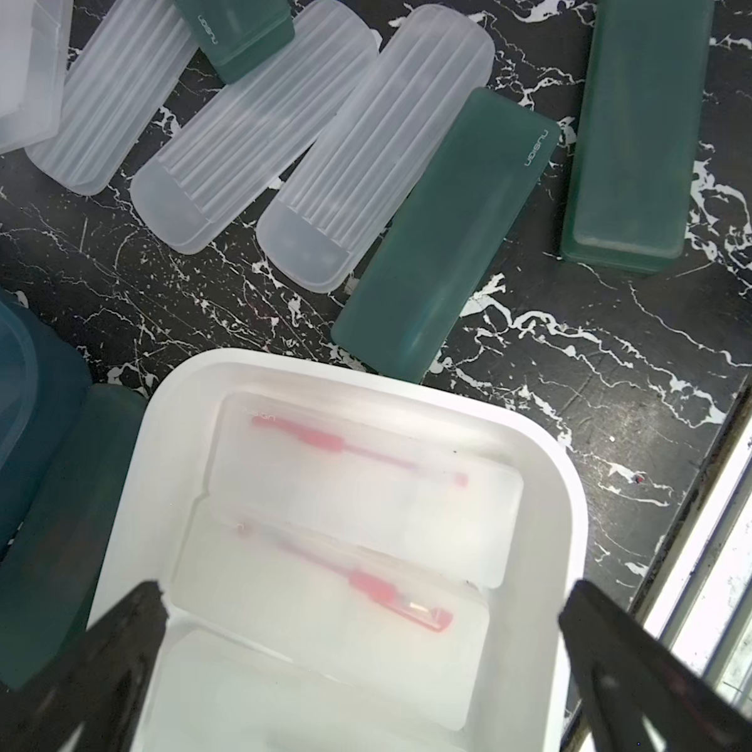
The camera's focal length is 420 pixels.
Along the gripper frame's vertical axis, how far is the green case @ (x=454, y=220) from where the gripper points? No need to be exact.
42 mm up
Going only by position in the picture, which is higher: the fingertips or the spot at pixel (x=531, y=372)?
the spot at pixel (x=531, y=372)
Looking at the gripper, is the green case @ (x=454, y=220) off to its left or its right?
right
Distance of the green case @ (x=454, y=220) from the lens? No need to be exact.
285 mm
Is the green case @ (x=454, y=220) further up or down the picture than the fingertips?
up
